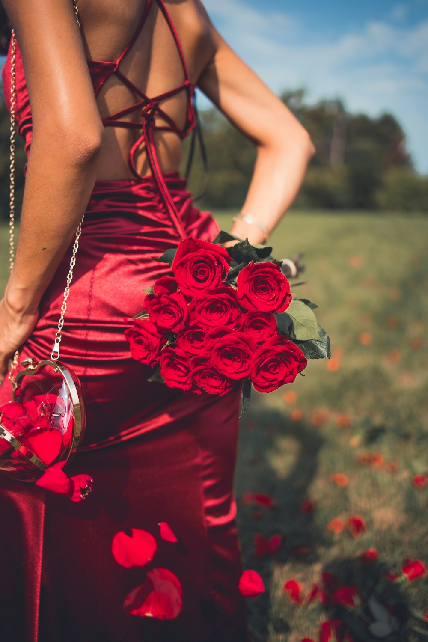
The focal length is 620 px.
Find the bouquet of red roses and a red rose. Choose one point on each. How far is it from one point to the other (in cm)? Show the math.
Bouquet of red roses: pixel (224, 320), depth ≈ 79.0 cm
Red rose: pixel (200, 266), depth ≈ 78.9 cm
Offset across the image ≈ 7.6 cm
Depth offset = 79.0 − 78.9 = 0.1 cm
Straight-line distance = √(offset across the image² + depth offset²) = √(7.6² + 0.1²) = 7.6 cm
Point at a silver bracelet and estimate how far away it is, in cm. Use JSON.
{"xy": [253, 223], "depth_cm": 104.3}
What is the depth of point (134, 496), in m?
0.916
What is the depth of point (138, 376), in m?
0.887
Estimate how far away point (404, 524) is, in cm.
149.2
